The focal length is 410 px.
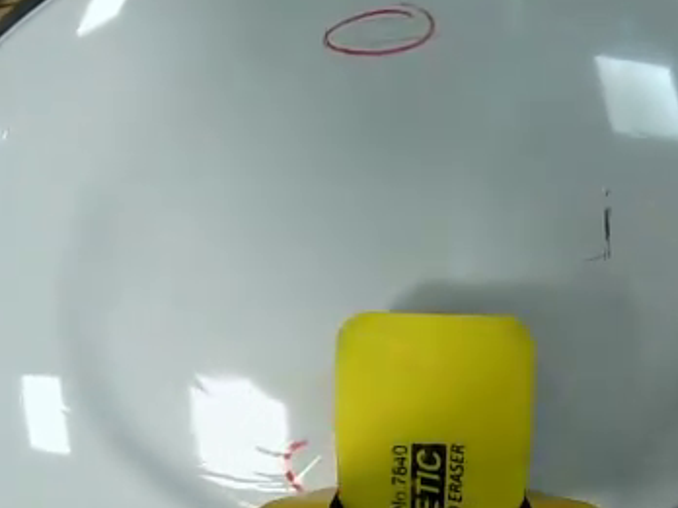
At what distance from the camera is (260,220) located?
141 mm

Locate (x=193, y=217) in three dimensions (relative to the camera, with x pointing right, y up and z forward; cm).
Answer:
(-5.5, 1.5, 14.8)

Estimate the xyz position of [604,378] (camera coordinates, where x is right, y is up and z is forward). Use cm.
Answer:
(8.4, -3.8, 10.7)

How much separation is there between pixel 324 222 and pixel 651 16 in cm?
17.5

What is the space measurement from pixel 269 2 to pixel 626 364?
0.677ft

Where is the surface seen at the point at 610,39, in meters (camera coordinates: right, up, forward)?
(0.104, 0.096, 0.127)

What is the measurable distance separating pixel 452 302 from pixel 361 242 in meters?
0.04

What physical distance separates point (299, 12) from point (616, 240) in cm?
15.6

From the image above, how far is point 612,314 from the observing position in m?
0.11

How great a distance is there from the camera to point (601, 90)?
0.12 m

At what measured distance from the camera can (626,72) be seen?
4.87 inches

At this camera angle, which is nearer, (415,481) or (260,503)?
(415,481)

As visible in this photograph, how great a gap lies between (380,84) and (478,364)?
106 millimetres

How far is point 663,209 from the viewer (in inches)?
4.40

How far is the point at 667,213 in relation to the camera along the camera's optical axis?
111 mm

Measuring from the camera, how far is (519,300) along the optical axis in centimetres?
11.8

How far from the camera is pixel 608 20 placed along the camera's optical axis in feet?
0.42

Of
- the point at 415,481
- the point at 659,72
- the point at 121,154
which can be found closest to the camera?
the point at 415,481

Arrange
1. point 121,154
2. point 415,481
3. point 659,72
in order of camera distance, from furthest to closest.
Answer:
point 121,154
point 659,72
point 415,481

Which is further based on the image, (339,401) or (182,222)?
(182,222)

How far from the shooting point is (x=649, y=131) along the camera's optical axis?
11.8 centimetres

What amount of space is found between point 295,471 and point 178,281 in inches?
3.11

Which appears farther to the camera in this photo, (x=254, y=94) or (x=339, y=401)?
(x=254, y=94)
